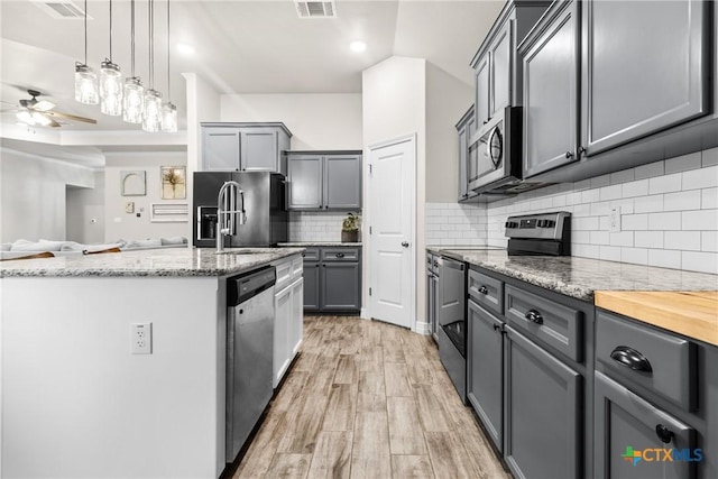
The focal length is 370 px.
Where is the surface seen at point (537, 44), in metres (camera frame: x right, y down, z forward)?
(0.93, -1.01, 1.93)

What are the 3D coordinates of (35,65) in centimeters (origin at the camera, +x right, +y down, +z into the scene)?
(-410, -220, 470)

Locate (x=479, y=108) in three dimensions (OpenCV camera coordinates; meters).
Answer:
(0.92, -1.00, 2.83)

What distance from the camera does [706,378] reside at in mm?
620

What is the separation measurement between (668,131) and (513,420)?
45.0 inches

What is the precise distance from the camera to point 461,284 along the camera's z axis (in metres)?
2.27

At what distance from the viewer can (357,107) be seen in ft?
18.2

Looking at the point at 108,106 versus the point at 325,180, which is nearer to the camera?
the point at 108,106

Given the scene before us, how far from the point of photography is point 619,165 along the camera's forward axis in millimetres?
1679

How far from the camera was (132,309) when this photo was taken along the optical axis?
4.86ft

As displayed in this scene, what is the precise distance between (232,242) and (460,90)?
3240 millimetres

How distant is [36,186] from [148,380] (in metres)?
10.2

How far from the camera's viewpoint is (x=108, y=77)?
7.57 ft

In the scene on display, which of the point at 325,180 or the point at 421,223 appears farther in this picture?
the point at 325,180

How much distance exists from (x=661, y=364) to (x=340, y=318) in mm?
4209

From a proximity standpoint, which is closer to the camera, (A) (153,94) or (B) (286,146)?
(A) (153,94)

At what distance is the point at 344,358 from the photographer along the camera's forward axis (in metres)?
3.16

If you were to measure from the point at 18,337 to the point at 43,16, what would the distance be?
3619 mm

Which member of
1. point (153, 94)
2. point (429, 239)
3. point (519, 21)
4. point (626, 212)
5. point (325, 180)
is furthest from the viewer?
point (325, 180)

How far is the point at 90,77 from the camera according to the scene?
7.55 feet

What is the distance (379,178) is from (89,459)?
3621mm

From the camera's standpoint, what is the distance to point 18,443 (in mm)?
1500

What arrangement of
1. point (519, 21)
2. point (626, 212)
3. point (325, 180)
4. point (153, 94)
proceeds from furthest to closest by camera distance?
point (325, 180) → point (153, 94) → point (519, 21) → point (626, 212)
